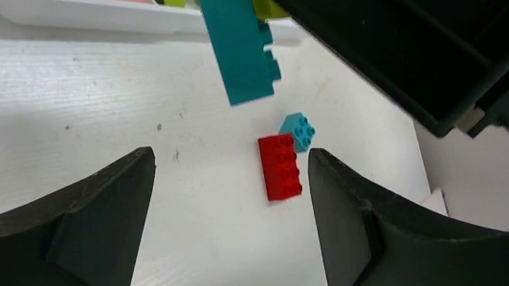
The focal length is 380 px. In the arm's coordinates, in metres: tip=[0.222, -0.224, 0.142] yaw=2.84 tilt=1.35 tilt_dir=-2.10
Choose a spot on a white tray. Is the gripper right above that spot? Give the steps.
White tray: at (124, 7)
Spot straight below the gripper: (89, 196)
Offset right in the picture ≈ -0.014 m, after correcting for the viewing angle (in raw pixels, the point is right of the landing spot)
Offset up in the picture ≈ 0.115 m
Picture right, in the arm's axes = (cos(yaw), sin(yaw)) = (cos(2.84), sin(2.84)) = (-0.955, 0.297)
Picture up, in the arm's axes = (-sin(yaw), cos(yaw)) = (-0.297, -0.955)
Move = offset right * picture right + offset up * picture up = -0.014 * (-0.955, 0.297) + 0.115 * (-0.297, -0.955) = (-0.021, -0.114) m
New position = tip + move = (0.222, -0.224) + (-0.021, -0.114) = (0.201, -0.338) m
Distance to move = sqrt((-0.021)^2 + (-0.114)^2) = 0.116 m
Lined up (within 0.02 m)? 0.116 >= 0.02, so no
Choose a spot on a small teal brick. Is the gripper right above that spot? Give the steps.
Small teal brick: at (297, 124)
Spot straight below the gripper: (89, 196)
Offset right in the picture ≈ 0.202 m
Offset up in the picture ≈ 0.094 m
Picture right, in the arm's axes = (cos(yaw), sin(yaw)) = (cos(2.84), sin(2.84)) = (-0.955, 0.297)
Picture up, in the arm's axes = (-sin(yaw), cos(yaw)) = (-0.297, -0.955)
Move = offset right * picture right + offset up * picture up = 0.202 * (-0.955, 0.297) + 0.094 * (-0.297, -0.955) = (-0.221, -0.030) m
New position = tip + move = (0.222, -0.224) + (-0.221, -0.030) = (0.001, -0.254) m
Distance to move = sqrt((-0.221)^2 + (-0.030)^2) = 0.223 m
Lined up (within 0.02 m)? 0.223 >= 0.02, so no
